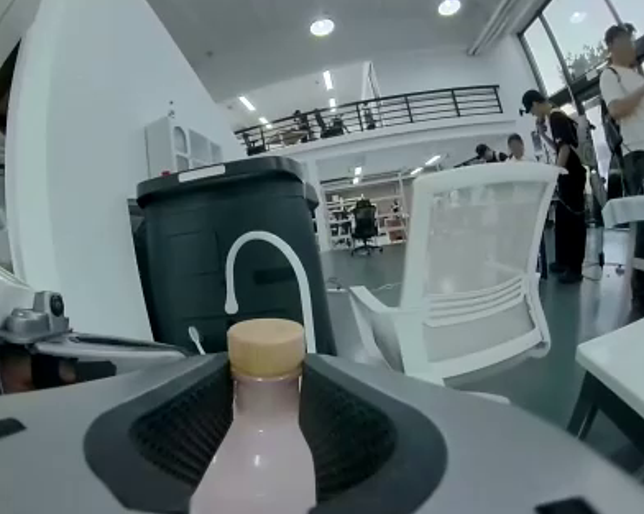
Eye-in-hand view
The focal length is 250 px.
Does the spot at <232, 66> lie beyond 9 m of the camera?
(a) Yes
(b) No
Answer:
b
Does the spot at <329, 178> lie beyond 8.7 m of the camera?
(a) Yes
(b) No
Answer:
b
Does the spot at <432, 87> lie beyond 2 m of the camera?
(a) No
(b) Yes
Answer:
b
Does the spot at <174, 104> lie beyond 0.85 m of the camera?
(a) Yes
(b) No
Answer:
a
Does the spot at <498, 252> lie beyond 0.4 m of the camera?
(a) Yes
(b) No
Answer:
a
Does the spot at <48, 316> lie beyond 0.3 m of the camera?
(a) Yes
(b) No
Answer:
b
